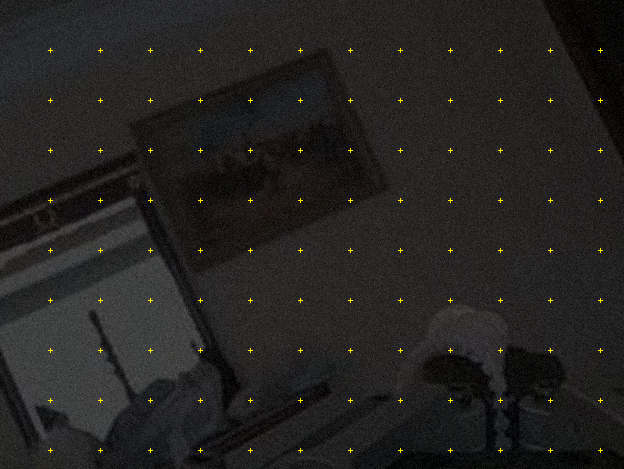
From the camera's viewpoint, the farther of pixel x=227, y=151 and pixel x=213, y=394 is pixel x=227, y=151.
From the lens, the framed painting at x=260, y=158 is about 3.66 m away.
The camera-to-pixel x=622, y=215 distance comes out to 3.86 m.
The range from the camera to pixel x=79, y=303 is 3.48 m.
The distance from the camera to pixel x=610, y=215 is 3.85 m.
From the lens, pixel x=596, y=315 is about 3.79 m away.
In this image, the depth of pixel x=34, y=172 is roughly 3.56 m.
